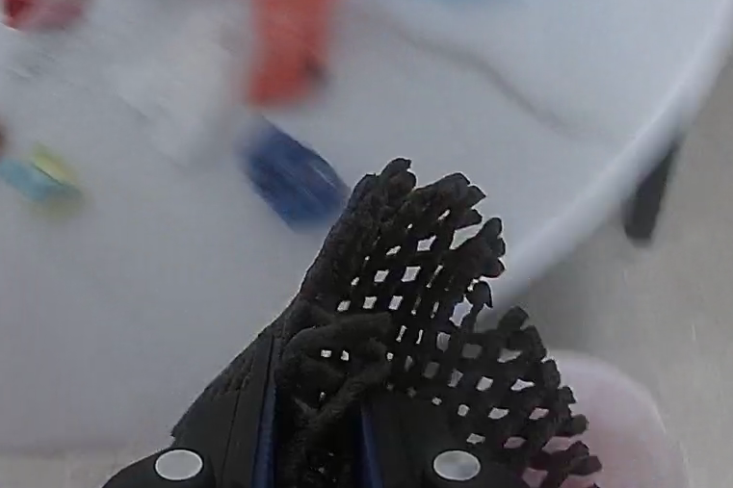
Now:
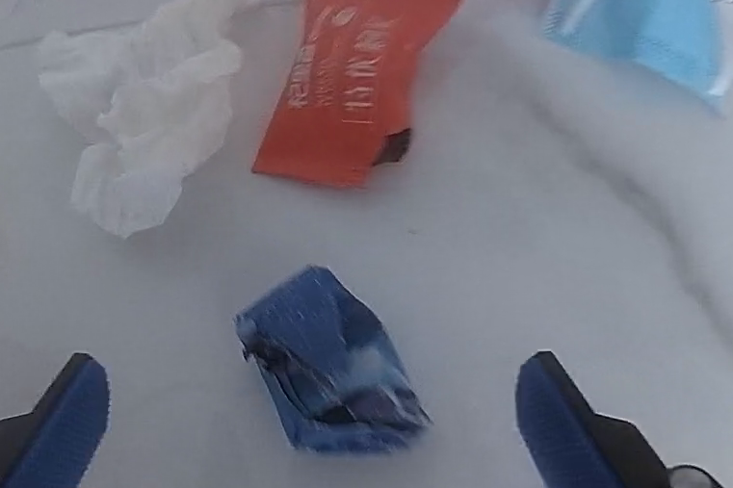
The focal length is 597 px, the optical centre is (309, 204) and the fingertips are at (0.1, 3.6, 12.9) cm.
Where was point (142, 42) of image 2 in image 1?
[173, 63]
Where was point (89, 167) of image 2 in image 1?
[159, 132]
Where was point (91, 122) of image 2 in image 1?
[156, 109]
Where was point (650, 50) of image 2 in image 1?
out of view
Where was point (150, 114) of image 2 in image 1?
[186, 96]
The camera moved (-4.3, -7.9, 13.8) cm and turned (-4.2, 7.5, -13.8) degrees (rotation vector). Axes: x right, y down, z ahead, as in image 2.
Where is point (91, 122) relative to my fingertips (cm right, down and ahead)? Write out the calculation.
In image 1: (156, 109)
Lens distortion: small
Corrected for the turn = (156, 109) rotated by (4.2, -7.5, 13.8) degrees = (101, 13)
Shift in y = 13 - 122 = -109 px
Pixels from centre = 13 - 204 = -191 px
Depth = (focal length · move down - pixels from centre · move ahead) / shift = (597 · (-7.9) - (-191) · 13.8) / (-109) = (-4716.3 - (-2635.8)) / (-109) = -2080.5 / (-109) = 19.1 cm
Right of the camera ≈ -7.4 cm
Down from the camera ≈ -2.8 cm
Offset = (right, down, depth) - fingertips = (-7.4, -2.8, 19.1) - (0.1, 3.6, 12.9) = (-7.5, -6.4, 6.2) cm
Between the fingers? no
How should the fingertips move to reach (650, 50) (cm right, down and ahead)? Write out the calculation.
In image 1: out of view, so can't triangulate
Depth ≈ 18.1 cm
Right of the camera ≈ 12.1 cm
Down from the camera ≈ -5.5 cm
Offset = (right, down, depth) - fingertips = (12.1, -5.5, 18.1) - (0.1, 3.6, 12.9) = (12.0, -9.1, 5.2) cm
Between the fingers? no
